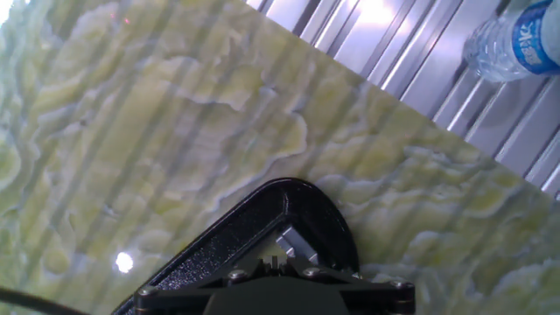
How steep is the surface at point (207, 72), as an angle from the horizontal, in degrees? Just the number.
0

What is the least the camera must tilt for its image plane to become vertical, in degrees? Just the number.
82

